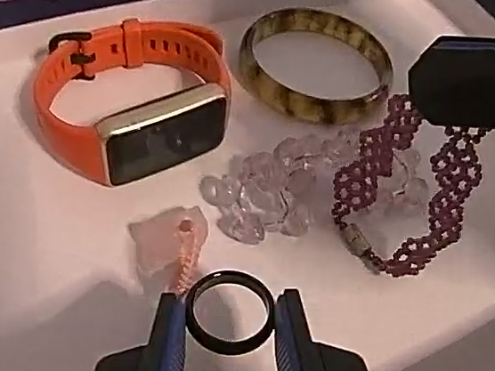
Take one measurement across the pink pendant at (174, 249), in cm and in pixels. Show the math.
Actual span ≈ 2.1 cm
Opposite edges: (135, 259), (205, 243)
Span in pixels = √((205 − 135)² + (259 − 243)²) = 72 px
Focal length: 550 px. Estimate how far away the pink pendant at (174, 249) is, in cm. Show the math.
Depth = focal length × actual span ÷ span in pixels = 550 × 2.1 ÷ 72 = 16.0 cm
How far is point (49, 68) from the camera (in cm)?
17.8
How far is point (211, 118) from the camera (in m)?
0.169
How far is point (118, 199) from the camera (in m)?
0.167
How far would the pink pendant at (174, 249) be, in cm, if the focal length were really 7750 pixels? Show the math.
Depth = focal length × actual span ÷ span in pixels = 7750 × 2.1 ÷ 72 = 226.0 cm
